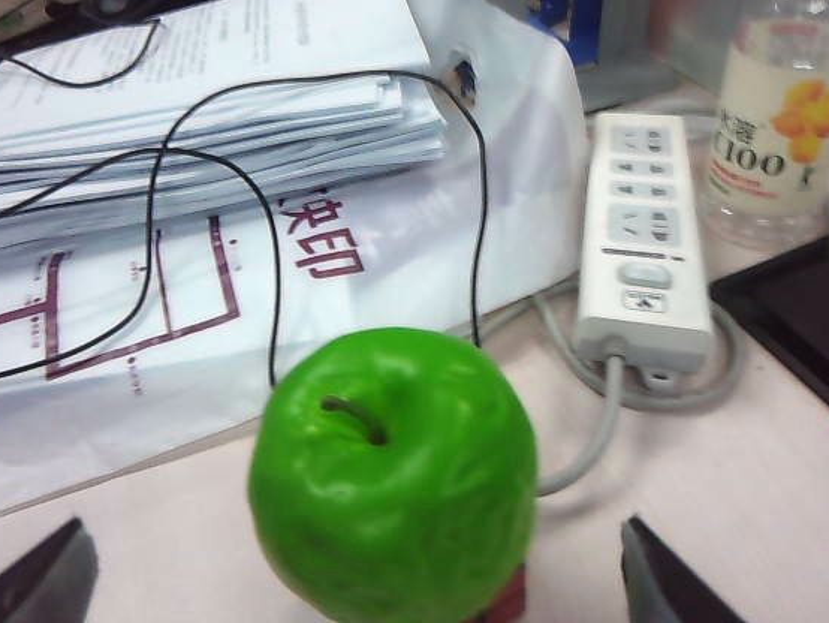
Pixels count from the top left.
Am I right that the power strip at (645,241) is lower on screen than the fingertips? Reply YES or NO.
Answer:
NO.
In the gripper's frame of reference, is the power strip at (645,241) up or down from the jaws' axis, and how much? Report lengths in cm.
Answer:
Shift 8.6 cm down.
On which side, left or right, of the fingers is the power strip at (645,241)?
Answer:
right
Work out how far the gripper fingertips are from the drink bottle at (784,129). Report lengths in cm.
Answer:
Estimated at 32.4 cm.
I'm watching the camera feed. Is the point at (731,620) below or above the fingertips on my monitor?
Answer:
The point at (731,620) appears below the fingertips in the camera image.
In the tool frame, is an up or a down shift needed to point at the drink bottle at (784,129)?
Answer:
It's down.
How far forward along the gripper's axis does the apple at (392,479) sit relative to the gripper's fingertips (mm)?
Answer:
48 mm more.
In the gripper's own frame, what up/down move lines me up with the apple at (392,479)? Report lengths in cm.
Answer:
Move the gripper 4.6 cm down.
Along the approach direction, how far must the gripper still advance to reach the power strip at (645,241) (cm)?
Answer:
The power strip at (645,241): 23.3 cm.
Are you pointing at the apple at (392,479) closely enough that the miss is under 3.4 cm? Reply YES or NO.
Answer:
NO
